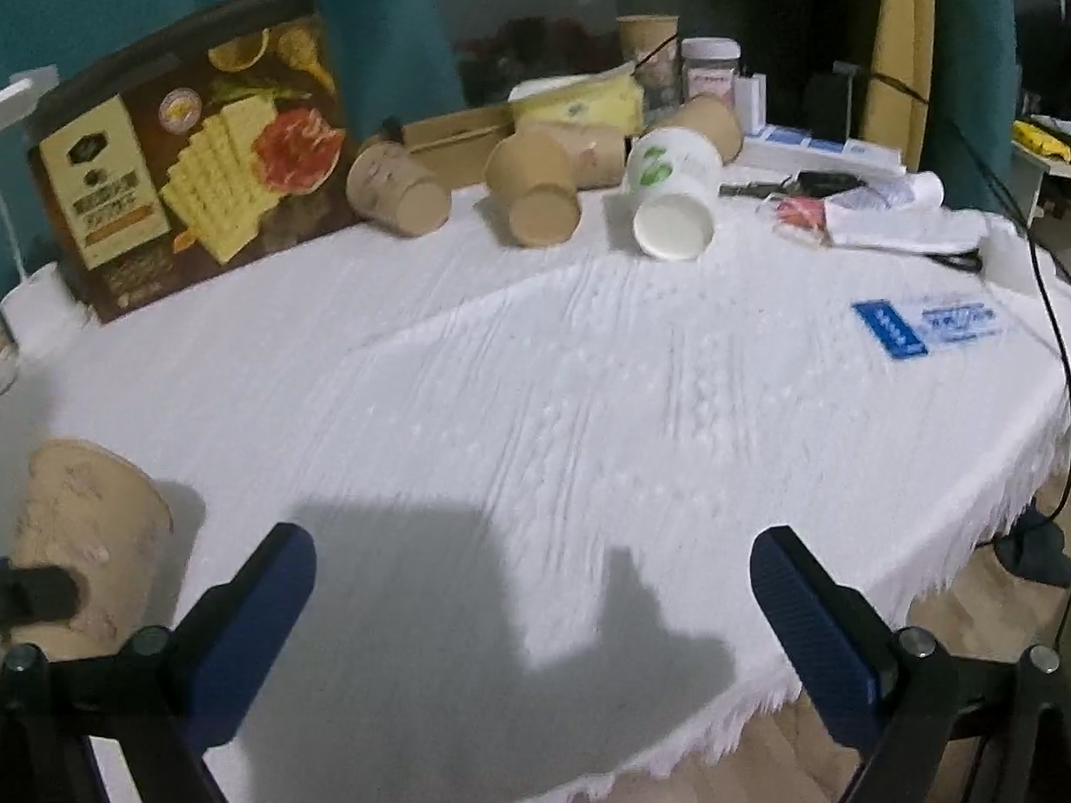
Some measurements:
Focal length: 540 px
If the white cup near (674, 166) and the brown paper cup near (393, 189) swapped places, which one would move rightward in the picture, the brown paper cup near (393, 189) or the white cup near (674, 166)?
the brown paper cup
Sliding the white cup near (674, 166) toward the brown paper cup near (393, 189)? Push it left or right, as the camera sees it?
left
